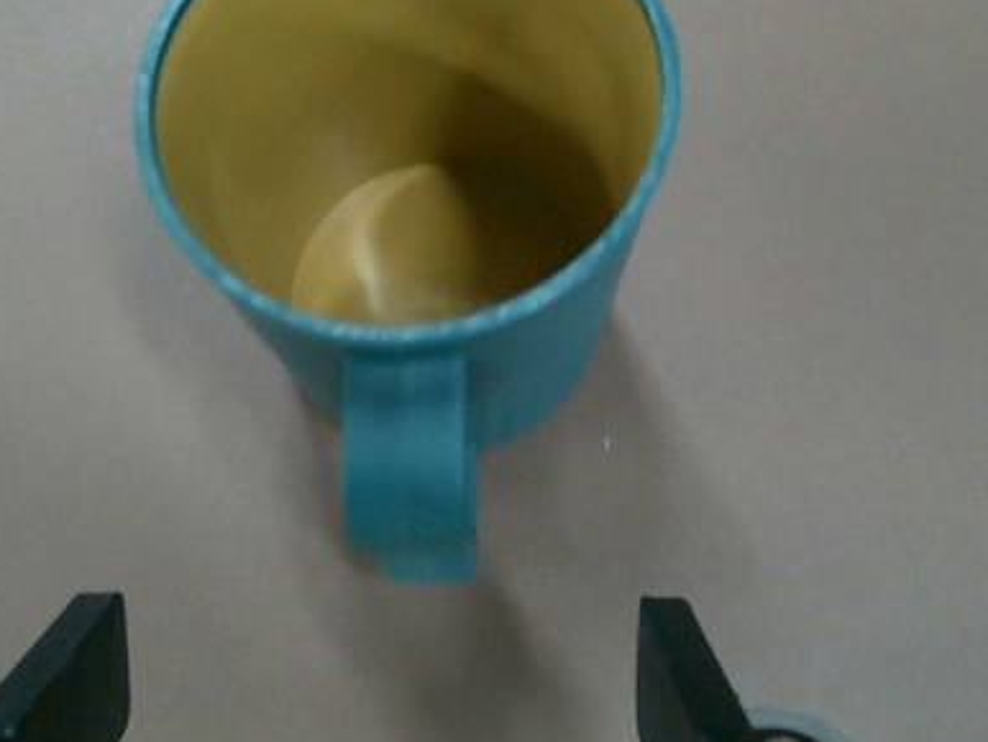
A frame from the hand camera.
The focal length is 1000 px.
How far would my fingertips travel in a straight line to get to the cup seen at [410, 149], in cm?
Roughly 12.4 centimetres.
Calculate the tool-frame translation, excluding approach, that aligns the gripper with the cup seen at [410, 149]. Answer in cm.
Right: 0.2 centimetres / up: 8.9 centimetres.
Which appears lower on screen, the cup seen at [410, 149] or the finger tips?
The finger tips.
